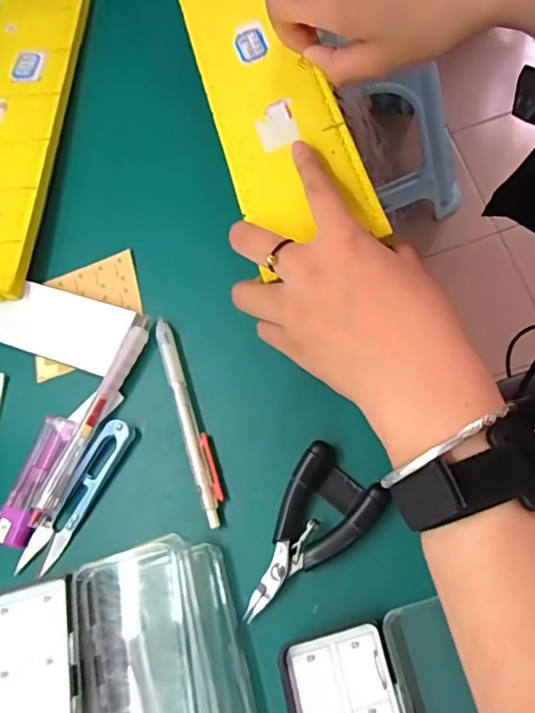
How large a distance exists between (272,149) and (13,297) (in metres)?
0.214

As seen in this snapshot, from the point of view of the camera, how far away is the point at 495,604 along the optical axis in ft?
0.647

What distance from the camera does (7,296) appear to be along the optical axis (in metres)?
0.414

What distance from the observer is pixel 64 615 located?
31.1 cm

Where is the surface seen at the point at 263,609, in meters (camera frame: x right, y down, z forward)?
(0.000, 0.135, 0.304)

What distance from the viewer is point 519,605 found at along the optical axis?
192 mm

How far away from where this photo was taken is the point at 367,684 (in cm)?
27.6

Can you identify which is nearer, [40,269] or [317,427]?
[317,427]

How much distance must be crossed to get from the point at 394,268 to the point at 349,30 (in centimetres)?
14.9

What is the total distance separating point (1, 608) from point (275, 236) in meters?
0.248

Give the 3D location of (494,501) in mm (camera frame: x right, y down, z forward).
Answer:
(88, 56, 203)

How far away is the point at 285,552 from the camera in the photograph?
30.6cm

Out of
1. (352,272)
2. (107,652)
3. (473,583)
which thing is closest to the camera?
(473,583)

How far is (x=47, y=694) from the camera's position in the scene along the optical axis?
0.980 ft

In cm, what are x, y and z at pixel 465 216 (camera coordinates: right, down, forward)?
(46.9, -33.2, 121.3)

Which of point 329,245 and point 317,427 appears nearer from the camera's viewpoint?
point 329,245

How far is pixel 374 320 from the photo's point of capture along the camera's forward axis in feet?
0.834

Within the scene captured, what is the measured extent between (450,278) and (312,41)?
927 mm

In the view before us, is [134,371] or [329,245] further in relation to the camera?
[134,371]

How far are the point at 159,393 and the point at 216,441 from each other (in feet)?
0.179

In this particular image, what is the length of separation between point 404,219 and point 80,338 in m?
0.996

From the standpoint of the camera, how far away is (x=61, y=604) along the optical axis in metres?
0.313

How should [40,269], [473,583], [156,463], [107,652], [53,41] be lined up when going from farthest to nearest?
[53,41] → [40,269] → [156,463] → [107,652] → [473,583]
